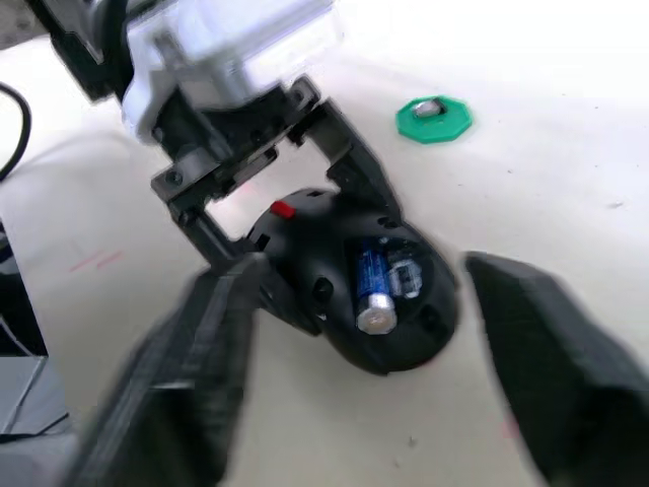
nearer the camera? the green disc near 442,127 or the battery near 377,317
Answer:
battery
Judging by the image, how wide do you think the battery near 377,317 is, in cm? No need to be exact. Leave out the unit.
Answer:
1
